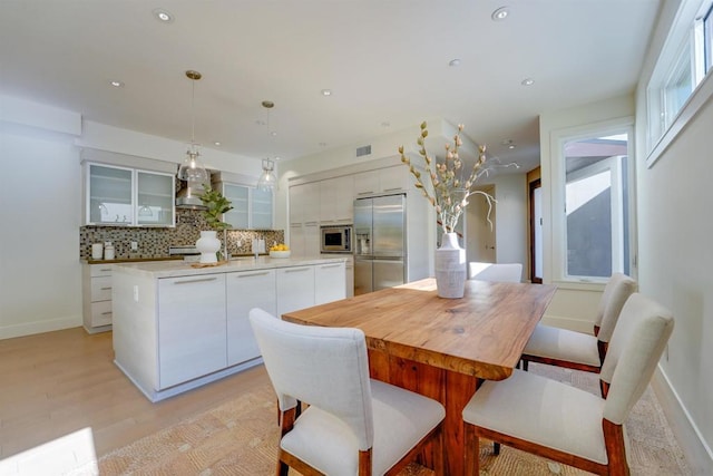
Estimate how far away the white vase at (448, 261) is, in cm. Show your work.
Opposite edges: (451, 232), (450, 298)
Real size ≈ 36.4 cm
Apparent size = √((451 − 450)² + (298 − 232)²) = 66 px
Focal length ≈ 300 px
Depth = focal length × real size / apparent size = 300 × 36.4 / 66 = 165.5 cm
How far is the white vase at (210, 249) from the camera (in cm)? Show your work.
Opposite edges: (208, 230), (208, 264)
Real size ≈ 28.1 cm
Apparent size = 264 − 230 = 34 px
Depth = focal length × real size / apparent size = 300 × 28.1 / 34 = 247.9 cm
